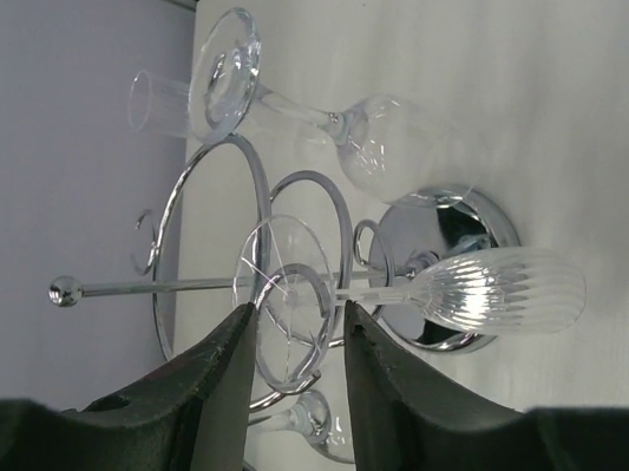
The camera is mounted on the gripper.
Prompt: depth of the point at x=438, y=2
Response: roughly 42.3 centimeters

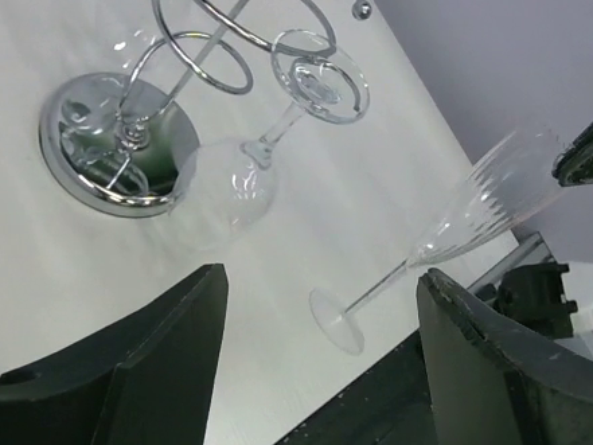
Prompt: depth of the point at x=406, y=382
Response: roughly 57.9 centimeters

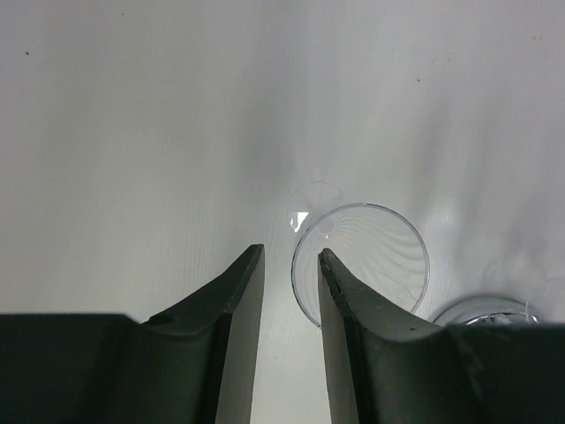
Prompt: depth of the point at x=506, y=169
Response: roughly 32.6 centimeters

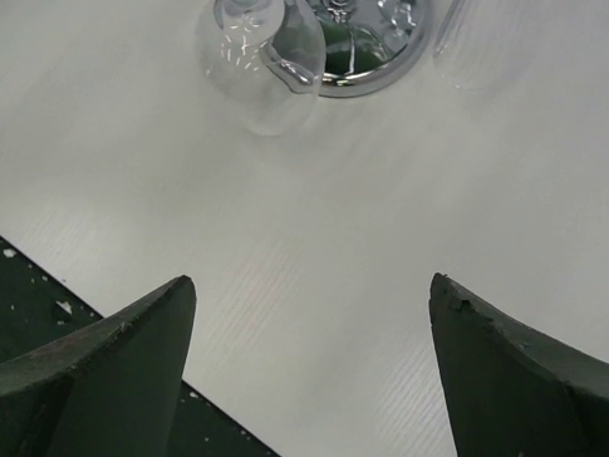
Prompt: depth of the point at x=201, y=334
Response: roughly 37.6 centimeters

